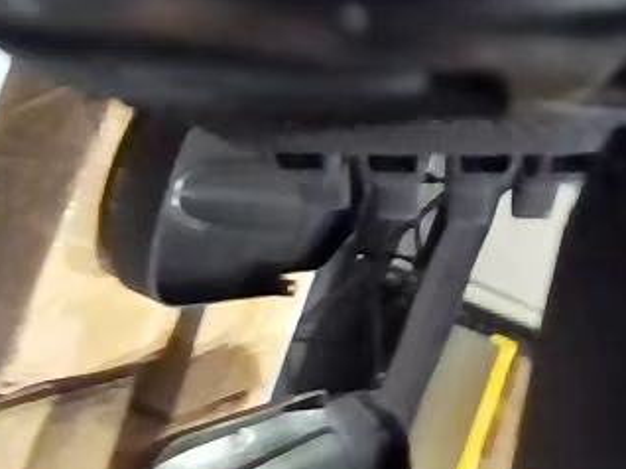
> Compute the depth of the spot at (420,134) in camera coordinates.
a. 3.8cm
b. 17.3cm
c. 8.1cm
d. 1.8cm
c
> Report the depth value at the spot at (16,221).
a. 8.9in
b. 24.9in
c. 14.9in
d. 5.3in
c
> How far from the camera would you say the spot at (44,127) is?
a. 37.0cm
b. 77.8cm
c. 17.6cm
a
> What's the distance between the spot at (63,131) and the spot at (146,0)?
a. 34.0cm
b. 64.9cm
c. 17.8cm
a
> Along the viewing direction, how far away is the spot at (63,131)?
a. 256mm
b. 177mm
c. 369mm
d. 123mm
c
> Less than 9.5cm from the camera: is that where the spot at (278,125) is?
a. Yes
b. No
a
